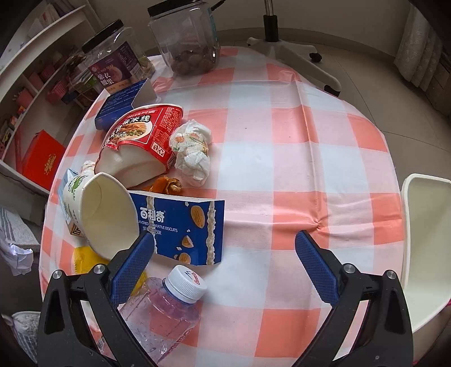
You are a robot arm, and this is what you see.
Can you see whether the crumpled tissue or the blue biscuit box is farther from the camera?
the crumpled tissue

